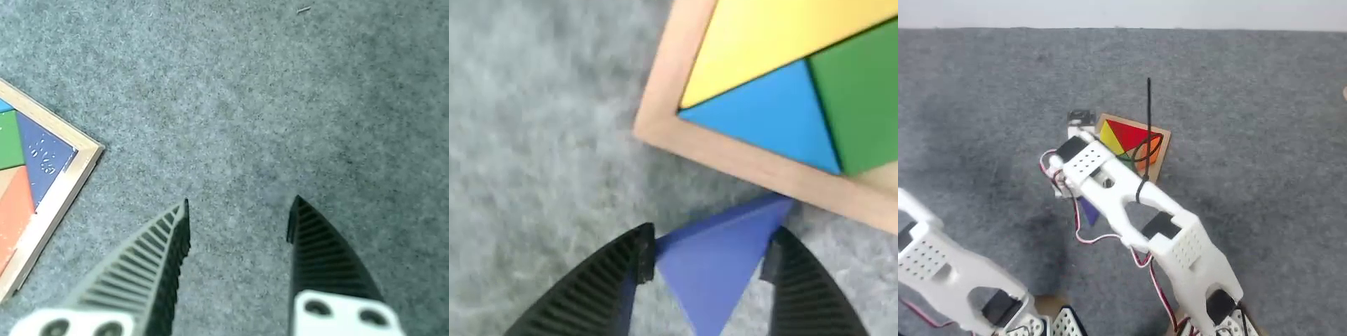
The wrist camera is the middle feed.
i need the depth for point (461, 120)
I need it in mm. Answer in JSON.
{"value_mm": 127}
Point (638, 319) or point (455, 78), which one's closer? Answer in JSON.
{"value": "point (455, 78)"}
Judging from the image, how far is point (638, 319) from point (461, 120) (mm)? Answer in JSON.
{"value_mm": 99}
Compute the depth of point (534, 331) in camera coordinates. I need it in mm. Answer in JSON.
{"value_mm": 82}
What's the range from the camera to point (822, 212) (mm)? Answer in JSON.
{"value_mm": 125}
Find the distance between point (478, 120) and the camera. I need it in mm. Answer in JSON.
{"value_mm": 127}
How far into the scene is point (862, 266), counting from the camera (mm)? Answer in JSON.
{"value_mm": 132}
